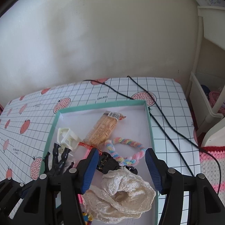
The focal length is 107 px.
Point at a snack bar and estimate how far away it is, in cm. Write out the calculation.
Pixel: (101, 131)
Endpoints: (89, 145), (117, 112)
Size in the image = sqrt((117 - 89)**2 + (145 - 112)**2) = 43 px
True size ~ 8.5 cm
Depth = focal length * true size / size in the image = 107 * 8.5 / 43 = 21.2 cm
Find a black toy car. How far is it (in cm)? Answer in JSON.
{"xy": [108, 162], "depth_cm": 16.6}
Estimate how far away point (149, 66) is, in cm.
36.3
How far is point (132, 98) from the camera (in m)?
0.281
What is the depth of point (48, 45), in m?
0.294
